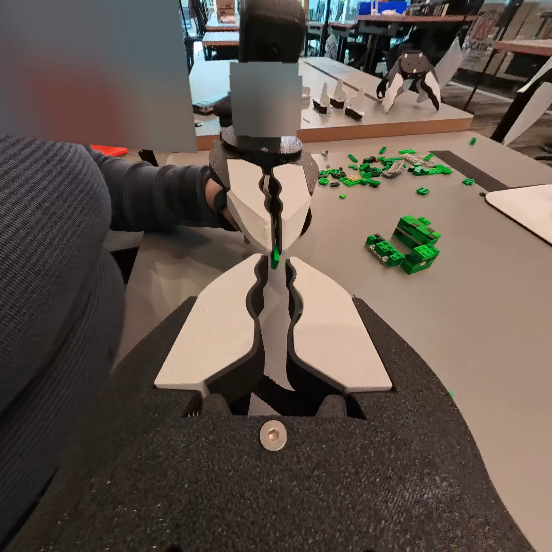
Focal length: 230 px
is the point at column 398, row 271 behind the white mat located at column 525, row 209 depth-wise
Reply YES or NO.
NO
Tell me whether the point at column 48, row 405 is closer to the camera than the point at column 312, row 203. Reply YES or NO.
YES
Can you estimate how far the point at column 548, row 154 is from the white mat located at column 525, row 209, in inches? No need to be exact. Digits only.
110
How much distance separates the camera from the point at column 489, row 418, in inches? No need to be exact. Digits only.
7
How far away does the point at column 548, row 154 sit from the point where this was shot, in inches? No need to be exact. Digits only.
80
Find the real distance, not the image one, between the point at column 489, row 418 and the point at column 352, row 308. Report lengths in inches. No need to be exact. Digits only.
7
